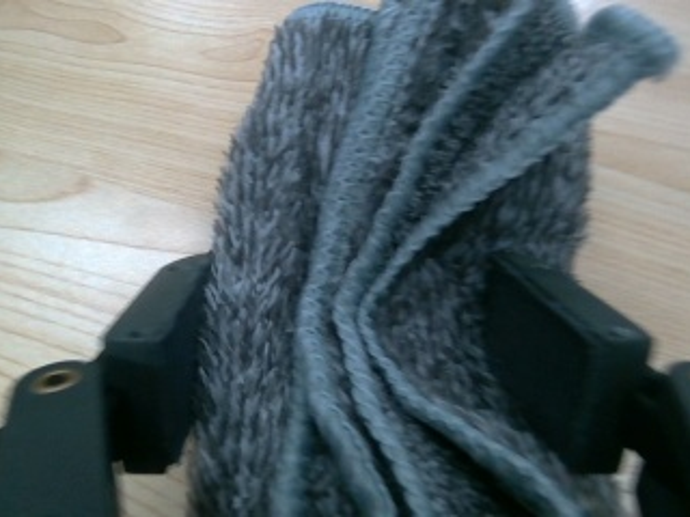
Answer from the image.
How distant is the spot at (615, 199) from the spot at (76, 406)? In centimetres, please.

13.9 centimetres

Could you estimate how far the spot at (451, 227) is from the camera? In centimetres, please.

9.5 centimetres

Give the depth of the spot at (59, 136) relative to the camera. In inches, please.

5.5 inches

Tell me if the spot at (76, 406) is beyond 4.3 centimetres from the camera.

yes

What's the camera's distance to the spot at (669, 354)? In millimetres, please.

115 millimetres

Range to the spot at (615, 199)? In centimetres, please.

13.5 centimetres

